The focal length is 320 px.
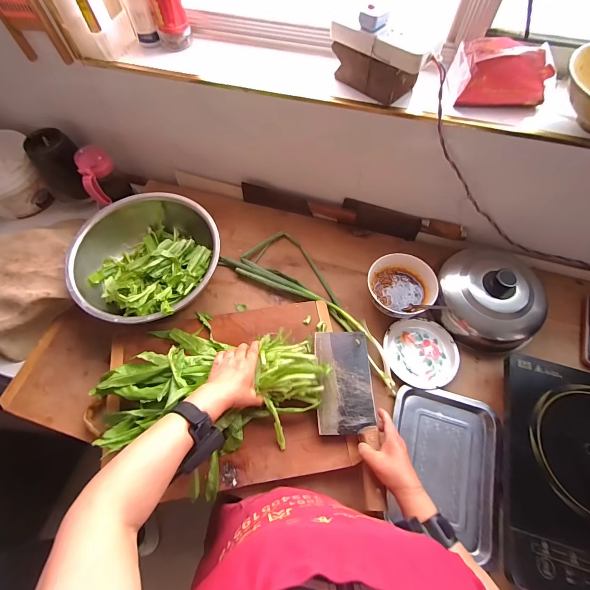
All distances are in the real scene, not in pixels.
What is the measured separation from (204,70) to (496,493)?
3.116 ft

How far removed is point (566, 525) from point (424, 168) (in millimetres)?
691

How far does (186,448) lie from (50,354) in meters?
0.446

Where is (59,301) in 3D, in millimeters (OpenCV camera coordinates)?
(-496, 14, 665)

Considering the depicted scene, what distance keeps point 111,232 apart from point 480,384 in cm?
83.5

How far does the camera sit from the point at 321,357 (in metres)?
0.600

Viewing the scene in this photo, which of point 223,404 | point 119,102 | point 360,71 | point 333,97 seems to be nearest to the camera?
point 223,404

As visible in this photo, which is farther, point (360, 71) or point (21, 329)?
point (21, 329)

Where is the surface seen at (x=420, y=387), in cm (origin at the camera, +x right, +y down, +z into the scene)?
(23.9, 17.7, 60.3)

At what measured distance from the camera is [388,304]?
65.7cm

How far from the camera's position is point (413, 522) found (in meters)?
0.402

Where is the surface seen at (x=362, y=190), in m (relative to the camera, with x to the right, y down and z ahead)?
(0.181, -0.280, 0.848)

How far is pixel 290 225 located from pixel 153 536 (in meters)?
1.177

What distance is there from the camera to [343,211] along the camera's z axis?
0.754m

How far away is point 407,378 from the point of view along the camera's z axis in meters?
0.613

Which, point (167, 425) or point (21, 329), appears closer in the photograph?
point (167, 425)

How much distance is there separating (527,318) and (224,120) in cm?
83.0

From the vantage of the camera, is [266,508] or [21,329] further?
[21,329]

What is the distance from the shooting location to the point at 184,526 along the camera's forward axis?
117.8cm

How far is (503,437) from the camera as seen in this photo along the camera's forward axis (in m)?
0.540

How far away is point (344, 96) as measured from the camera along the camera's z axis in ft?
1.946

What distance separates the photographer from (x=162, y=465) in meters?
0.376

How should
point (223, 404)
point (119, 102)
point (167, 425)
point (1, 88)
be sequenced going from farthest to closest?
1. point (1, 88)
2. point (119, 102)
3. point (223, 404)
4. point (167, 425)
